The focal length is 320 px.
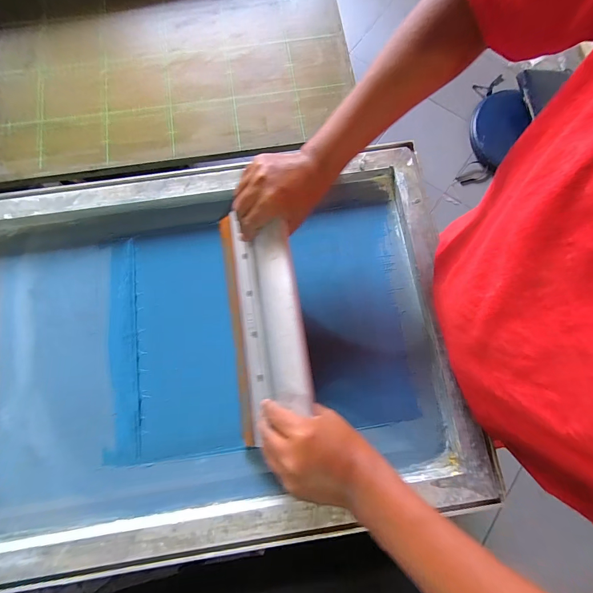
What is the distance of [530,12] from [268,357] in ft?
1.266

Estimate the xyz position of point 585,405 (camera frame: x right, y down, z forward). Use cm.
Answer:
(19.5, 7.2, 22.0)

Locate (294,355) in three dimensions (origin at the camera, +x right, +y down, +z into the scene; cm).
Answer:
(-0.2, 6.0, 34.0)

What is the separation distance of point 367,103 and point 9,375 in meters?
0.558

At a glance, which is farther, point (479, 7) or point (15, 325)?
point (15, 325)

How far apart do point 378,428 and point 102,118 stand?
2.012 ft

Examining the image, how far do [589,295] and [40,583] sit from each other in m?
0.580

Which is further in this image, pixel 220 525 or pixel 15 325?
pixel 15 325

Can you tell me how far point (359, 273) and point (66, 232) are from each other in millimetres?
422

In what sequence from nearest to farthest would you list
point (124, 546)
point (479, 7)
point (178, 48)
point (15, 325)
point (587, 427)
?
point (587, 427)
point (479, 7)
point (124, 546)
point (15, 325)
point (178, 48)

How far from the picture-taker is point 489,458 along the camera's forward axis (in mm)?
392

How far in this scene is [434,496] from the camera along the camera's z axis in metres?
0.383

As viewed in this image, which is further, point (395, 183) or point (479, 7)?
point (395, 183)

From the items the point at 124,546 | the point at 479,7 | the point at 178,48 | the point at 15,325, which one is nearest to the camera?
the point at 479,7

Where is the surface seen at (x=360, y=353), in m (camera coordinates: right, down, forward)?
(0.086, 0.074, 0.433)

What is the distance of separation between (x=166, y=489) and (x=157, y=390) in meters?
0.117

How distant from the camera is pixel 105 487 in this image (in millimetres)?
408

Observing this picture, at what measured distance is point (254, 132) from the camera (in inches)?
19.40

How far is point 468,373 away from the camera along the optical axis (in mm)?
345

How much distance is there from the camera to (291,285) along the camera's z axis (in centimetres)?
35.0

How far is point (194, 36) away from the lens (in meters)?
0.515

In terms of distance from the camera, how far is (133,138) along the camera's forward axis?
1.591 ft

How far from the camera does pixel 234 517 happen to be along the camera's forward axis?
1.254 feet
